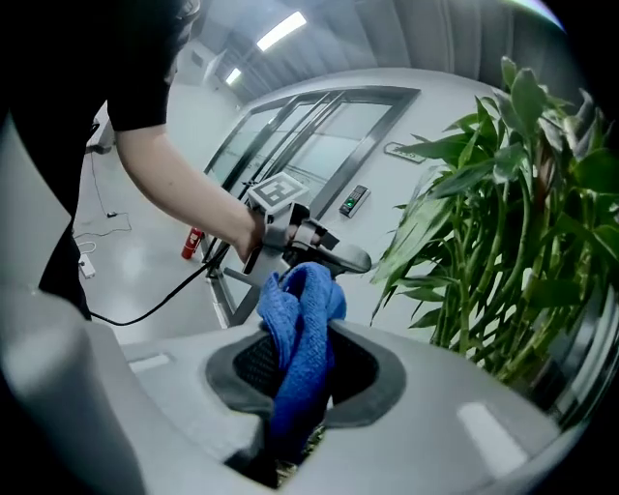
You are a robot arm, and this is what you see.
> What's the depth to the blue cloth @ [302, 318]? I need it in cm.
I'd estimate 8.7 centimeters.
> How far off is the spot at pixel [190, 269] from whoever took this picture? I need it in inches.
Approximately 53.9 inches.
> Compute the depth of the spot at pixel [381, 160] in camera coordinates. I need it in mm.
Depth: 756 millimeters.
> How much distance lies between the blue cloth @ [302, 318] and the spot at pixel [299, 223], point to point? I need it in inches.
5.0 inches
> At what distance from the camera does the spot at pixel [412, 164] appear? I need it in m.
The spot at pixel [412, 164] sits about 0.654 meters away.
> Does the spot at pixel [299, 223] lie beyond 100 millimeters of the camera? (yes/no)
Yes
